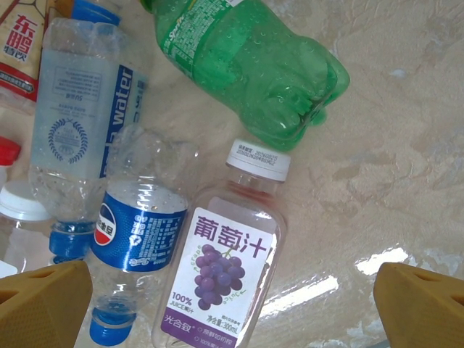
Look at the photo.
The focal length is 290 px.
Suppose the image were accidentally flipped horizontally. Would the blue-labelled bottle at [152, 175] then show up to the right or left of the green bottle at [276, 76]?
right
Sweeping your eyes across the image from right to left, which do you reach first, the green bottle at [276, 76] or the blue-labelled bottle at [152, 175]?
the green bottle
